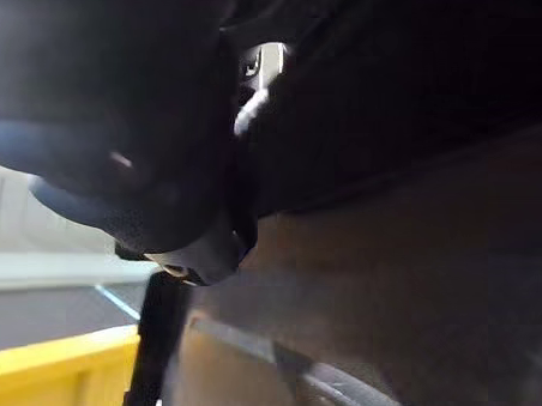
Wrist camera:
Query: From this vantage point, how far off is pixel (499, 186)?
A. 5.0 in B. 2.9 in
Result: B. 2.9 in
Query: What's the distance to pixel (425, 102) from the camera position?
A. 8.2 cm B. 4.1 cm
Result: A. 8.2 cm
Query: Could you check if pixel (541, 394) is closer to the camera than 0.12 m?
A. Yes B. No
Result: A. Yes
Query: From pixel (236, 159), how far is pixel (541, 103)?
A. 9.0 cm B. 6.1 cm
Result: B. 6.1 cm
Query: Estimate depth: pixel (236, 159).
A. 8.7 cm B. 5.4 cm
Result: A. 8.7 cm
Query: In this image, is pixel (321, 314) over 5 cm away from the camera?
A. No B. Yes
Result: B. Yes
